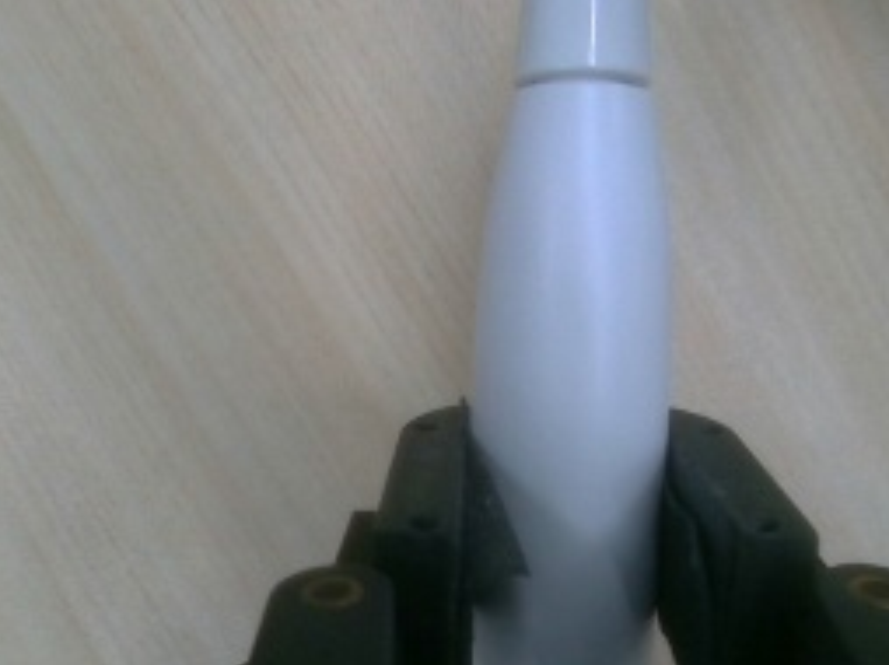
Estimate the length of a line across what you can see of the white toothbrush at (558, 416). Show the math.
True size ≈ 2.3 cm
Edge pixels: (470, 412), (666, 421)
Size in the image = √((666 − 470)² + (421 − 412)²) = 196 px
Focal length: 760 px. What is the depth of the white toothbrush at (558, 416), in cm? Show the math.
Depth = focal length × true size ÷ size in the image = 760 × 2.3 ÷ 196 = 8.9 cm
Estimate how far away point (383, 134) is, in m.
0.13
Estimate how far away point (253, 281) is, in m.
0.13
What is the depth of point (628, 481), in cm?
8.7
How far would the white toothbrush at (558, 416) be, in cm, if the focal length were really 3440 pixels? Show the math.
Depth = focal length × true size ÷ size in the image = 3440 × 2.3 ÷ 196 = 40.4 cm
